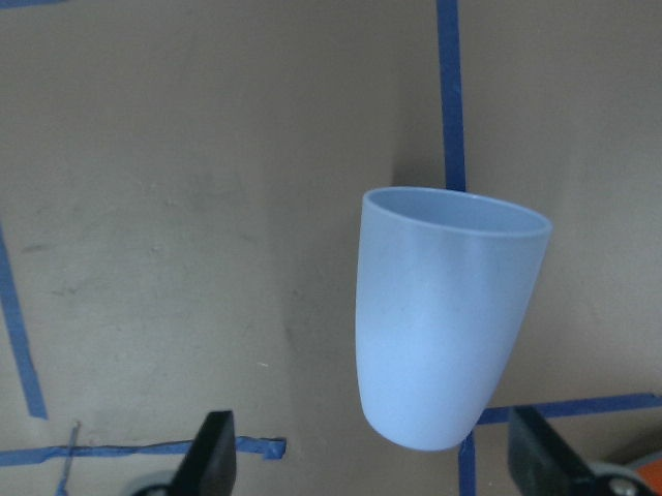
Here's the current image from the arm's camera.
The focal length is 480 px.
in-plane offset from the gripper's centerline to the cup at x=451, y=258:
Right by 32 mm / up by 52 mm
the cup along-axis distance ahead of gripper:
25 mm
